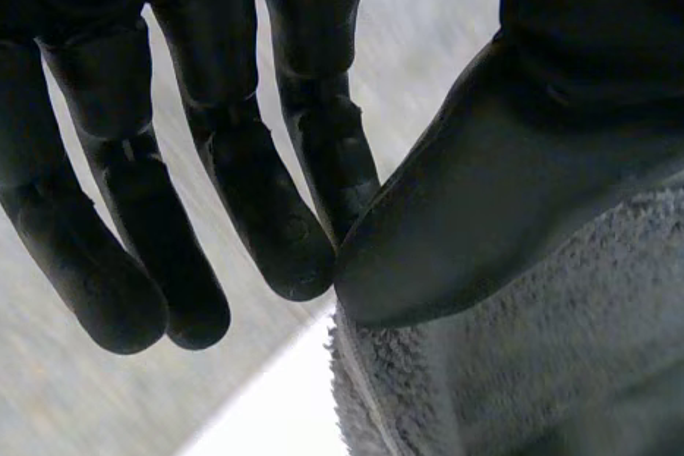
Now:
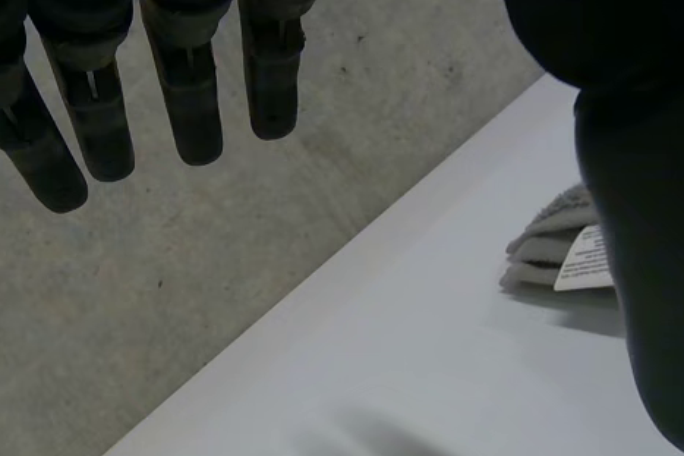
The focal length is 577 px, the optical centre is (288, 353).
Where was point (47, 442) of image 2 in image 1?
out of view
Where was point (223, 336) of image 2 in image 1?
[200, 427]
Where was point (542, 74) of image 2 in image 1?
hidden
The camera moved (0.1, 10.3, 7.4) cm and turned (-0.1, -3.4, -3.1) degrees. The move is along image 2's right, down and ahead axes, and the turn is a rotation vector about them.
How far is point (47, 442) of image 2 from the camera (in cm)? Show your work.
In image 1: out of view, so can't triangulate
Depth ≈ 60.5 cm
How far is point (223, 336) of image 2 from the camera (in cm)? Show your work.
In image 1: (200, 427)
Lens distortion: small
Without the rotation = (200, 427) rotated by (0.1, 3.4, 3.1) degrees = (231, 422)
Shift in y = 422 − 336 = 86 px
Pixels from centre = 422 − 353 = 69 px
Depth = (focal length × move down − pixels from centre × move ahead) / shift = (577 × 10.3 − 69 × 7.4) / 86 = (5943.1 − 510.6) / 86 = 5432.5 / 86 = 63.2 cm
